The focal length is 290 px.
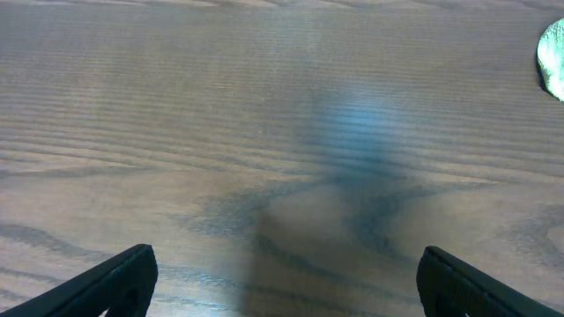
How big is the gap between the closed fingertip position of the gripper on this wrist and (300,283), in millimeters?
96

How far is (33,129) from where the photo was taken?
0.774 feet

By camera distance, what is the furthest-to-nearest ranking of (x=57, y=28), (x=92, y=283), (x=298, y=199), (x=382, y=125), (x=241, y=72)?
(x=57, y=28), (x=241, y=72), (x=382, y=125), (x=298, y=199), (x=92, y=283)

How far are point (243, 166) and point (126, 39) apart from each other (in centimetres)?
18.5

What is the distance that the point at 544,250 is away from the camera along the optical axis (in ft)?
0.594

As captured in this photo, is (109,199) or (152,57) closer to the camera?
(109,199)

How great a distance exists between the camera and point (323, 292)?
0.177 meters

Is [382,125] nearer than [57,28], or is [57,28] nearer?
[382,125]

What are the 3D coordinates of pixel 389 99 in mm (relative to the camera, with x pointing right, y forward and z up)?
(86, 233, 48)

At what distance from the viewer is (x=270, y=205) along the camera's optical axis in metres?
0.201

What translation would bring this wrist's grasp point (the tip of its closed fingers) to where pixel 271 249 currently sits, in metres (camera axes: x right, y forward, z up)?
(-0.007, 0.093, -0.026)

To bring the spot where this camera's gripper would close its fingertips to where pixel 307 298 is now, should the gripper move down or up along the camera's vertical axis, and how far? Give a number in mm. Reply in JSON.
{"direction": "down", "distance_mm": 53}

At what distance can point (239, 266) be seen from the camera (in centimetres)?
18.5

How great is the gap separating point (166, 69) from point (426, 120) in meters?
0.226

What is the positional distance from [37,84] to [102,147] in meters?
0.102

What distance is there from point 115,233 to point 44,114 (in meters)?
0.133

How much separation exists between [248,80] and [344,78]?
0.082 m

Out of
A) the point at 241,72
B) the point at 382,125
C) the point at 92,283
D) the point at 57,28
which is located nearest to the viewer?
the point at 92,283

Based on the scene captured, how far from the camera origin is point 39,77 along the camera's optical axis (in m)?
0.260

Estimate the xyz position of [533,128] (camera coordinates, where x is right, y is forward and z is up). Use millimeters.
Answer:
(191, 217, 24)

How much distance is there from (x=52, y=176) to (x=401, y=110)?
0.277m

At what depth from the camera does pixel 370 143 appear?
0.217 meters

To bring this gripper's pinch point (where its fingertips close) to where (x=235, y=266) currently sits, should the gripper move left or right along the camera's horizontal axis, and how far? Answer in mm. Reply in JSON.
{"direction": "left", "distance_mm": 31}

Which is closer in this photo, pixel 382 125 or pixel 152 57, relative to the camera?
pixel 382 125

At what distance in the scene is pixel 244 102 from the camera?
23.8cm

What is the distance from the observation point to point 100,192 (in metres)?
0.211

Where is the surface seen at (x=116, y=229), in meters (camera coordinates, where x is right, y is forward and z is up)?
(-0.117, 0.199, -0.049)
